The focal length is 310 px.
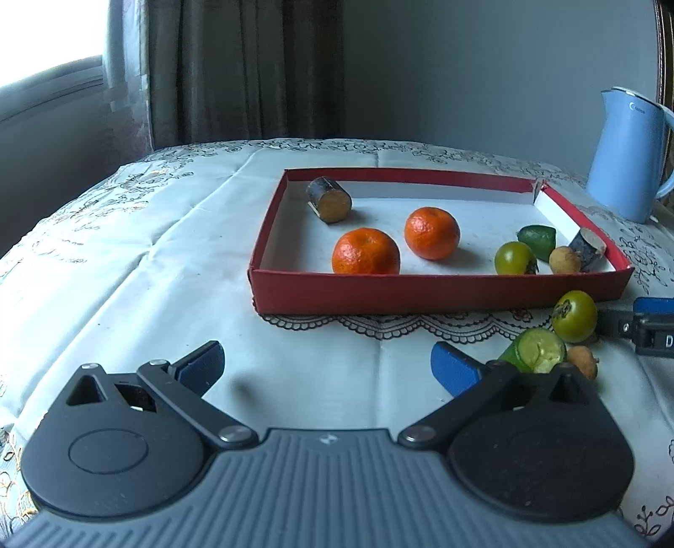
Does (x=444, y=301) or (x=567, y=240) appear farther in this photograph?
(x=567, y=240)

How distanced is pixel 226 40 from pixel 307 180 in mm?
646

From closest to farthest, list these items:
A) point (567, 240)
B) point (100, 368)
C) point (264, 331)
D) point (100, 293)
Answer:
point (100, 368), point (264, 331), point (100, 293), point (567, 240)

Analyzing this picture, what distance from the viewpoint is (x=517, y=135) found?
36.16 inches

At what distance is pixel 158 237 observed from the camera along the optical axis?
10.64 inches

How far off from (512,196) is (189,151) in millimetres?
551

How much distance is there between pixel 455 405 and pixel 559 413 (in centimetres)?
2.9

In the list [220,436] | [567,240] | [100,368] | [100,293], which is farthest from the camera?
[567,240]

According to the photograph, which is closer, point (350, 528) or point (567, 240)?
point (350, 528)

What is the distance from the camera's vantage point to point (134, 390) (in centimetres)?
8.1

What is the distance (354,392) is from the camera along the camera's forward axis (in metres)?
0.147

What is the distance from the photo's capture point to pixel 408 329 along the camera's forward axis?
18.2cm

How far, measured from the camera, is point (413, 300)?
0.181 metres

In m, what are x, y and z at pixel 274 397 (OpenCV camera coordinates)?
(-0.027, 0.063, 0.144)

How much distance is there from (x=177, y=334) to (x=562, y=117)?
4.076 feet

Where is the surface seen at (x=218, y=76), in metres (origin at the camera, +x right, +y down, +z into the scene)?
(-0.285, -0.497, 0.668)

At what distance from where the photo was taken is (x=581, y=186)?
453 mm

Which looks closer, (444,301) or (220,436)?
(220,436)

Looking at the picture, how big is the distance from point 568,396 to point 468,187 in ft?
0.996

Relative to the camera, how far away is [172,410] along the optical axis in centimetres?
6.9

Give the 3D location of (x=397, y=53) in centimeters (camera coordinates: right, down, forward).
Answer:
(26.1, -81.7, 97.1)

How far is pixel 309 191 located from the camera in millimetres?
287

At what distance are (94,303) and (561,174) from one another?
0.757m
